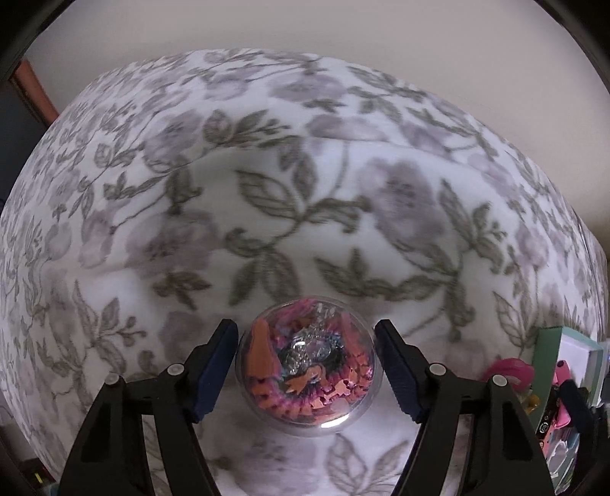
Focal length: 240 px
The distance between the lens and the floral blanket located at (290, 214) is fifteen centimetres.
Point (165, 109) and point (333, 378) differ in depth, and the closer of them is point (333, 378).
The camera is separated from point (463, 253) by fourteen centimetres.
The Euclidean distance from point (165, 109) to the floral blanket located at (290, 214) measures twenty centimetres.
